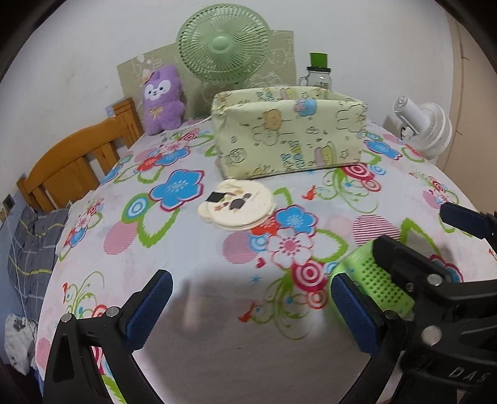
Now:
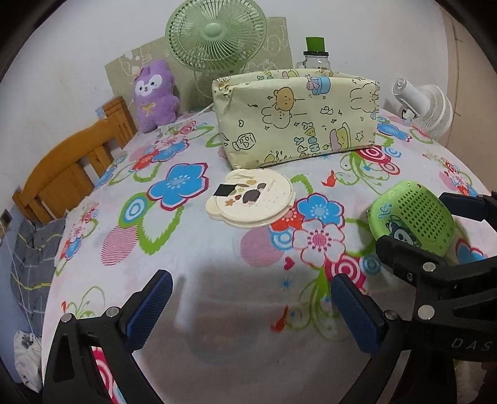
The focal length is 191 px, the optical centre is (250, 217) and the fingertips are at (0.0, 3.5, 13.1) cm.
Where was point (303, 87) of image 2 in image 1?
[291, 109]
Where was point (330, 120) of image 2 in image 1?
[316, 139]
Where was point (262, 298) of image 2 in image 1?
[234, 291]
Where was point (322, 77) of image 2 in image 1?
[311, 99]
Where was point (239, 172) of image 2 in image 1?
[230, 182]
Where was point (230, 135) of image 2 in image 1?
[223, 149]
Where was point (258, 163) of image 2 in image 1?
[248, 175]
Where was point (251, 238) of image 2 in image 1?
[233, 240]
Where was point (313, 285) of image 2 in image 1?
[278, 284]
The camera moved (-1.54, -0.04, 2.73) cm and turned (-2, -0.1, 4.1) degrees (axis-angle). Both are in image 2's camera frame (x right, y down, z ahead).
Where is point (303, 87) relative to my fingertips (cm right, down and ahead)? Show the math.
In image 1: (291, 109)
Lens distortion: too large to triangulate
Depth by eye ≈ 14.5 cm
Right of the camera ≈ 5.0 cm
Down from the camera ≈ -12.2 cm
Offset = (right, down, depth) − fingertips = (5.0, -12.2, 14.5) − (0.0, 3.5, 13.1) = (5.0, -15.7, 1.4) cm
Between the fingers? no
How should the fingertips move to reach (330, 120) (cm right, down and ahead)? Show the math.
In image 1: (316, 139)
Lens distortion: too large to triangulate
Depth by eye ≈ 17.6 cm
Right of the camera ≈ 8.7 cm
Down from the camera ≈ -10.5 cm
Offset = (right, down, depth) − fingertips = (8.7, -10.5, 17.6) − (0.0, 3.5, 13.1) = (8.7, -14.0, 4.5) cm
Between the fingers? no
